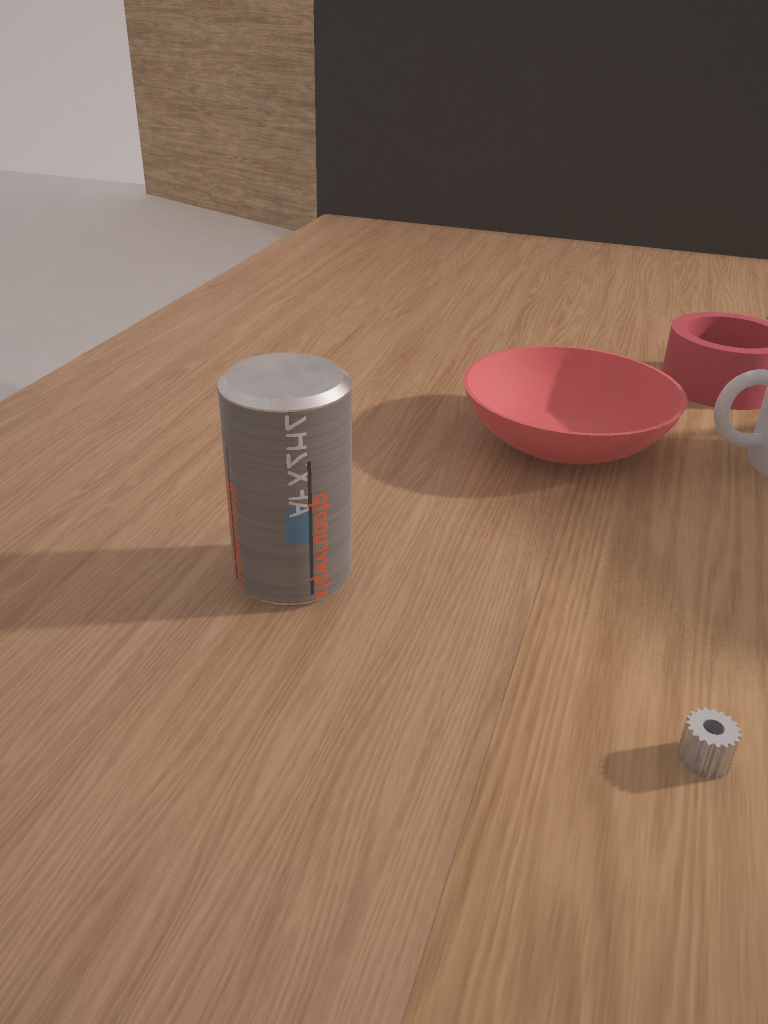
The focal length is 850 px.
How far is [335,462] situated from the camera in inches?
16.56

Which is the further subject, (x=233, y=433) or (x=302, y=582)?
(x=302, y=582)

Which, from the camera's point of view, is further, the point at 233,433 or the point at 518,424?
the point at 518,424

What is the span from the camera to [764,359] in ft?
2.182

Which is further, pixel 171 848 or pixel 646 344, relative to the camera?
pixel 646 344

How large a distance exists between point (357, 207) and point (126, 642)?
3.052 feet

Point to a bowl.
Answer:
(573,402)

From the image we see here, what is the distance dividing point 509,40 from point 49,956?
1.086 meters

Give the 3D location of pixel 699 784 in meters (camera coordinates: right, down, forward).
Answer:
(0.135, 0.116, 0.362)

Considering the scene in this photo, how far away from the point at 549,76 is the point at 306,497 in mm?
861

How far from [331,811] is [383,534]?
0.677 feet

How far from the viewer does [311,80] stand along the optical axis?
4044mm

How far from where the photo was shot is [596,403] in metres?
0.663

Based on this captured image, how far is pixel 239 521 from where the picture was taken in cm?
43.7

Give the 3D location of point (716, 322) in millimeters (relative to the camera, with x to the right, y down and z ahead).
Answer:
(289, -165, 739)

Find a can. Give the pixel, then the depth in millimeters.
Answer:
[288,475], 411 millimeters

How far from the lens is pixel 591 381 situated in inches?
26.39

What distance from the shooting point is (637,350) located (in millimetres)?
796

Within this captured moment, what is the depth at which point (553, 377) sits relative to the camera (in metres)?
0.675
